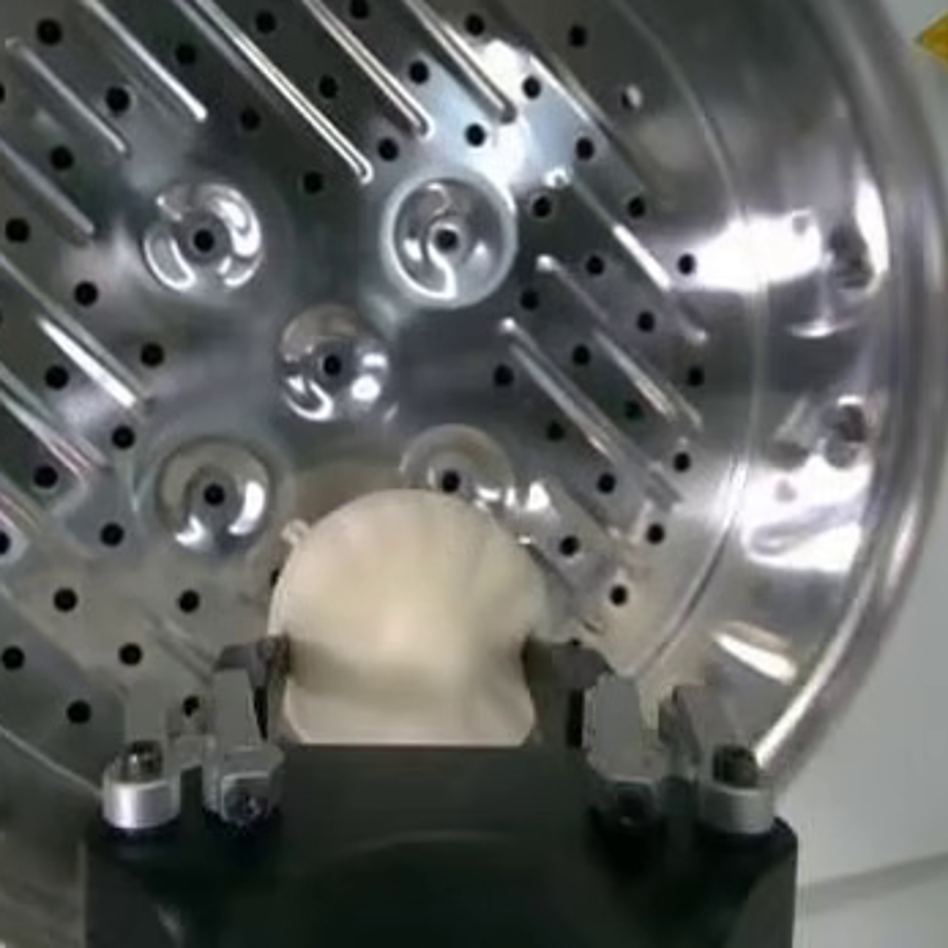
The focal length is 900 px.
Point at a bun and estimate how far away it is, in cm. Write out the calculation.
Pixel: (402, 618)
Edge pixels: (271, 617), (545, 617)
Size in pixels = 545 - 271 = 274 px
Actual size: about 7.3 cm
Distance = focal length * actual size / size in pixels = 900 * 7.3 / 274 = 24.0 cm
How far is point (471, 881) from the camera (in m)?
0.130
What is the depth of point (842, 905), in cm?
48.6
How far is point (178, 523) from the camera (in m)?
0.263
